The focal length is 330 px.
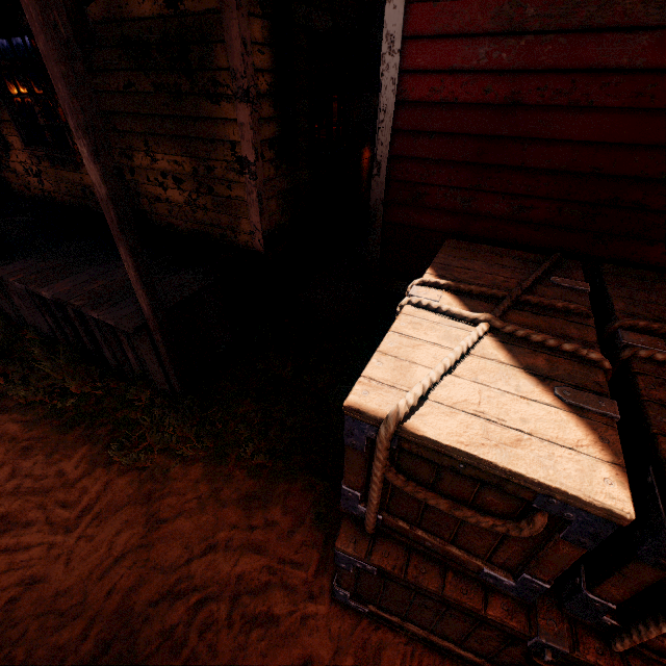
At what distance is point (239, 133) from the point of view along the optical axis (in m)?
3.66

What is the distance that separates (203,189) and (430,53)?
3.01 m

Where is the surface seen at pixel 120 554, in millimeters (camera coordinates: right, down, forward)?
(-1589, 1651, 2486)

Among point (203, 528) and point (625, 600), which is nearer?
point (625, 600)

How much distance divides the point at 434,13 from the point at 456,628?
4136 millimetres

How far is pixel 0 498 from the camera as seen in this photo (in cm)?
280

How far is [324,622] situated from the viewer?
86.0 inches

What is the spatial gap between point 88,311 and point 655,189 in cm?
498

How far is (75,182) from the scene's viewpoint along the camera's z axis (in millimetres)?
5504

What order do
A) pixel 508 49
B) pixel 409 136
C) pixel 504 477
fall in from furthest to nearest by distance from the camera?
1. pixel 409 136
2. pixel 508 49
3. pixel 504 477

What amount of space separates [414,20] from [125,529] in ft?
15.1

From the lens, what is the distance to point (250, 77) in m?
3.39

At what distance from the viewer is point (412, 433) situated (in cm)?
124

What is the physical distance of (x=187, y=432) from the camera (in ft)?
10.8

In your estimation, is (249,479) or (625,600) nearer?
(625,600)

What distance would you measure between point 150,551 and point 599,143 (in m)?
4.58

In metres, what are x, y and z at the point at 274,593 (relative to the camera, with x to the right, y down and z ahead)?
(-0.40, 1.78, 2.28)

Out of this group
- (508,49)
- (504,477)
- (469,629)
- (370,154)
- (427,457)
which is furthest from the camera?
(370,154)

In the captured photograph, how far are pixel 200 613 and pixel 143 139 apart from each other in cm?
516

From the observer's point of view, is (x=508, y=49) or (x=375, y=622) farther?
(x=508, y=49)

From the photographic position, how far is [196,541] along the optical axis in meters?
2.56

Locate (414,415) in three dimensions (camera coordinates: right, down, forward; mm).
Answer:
(318, 322, 1297)

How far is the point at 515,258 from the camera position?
2.48 m
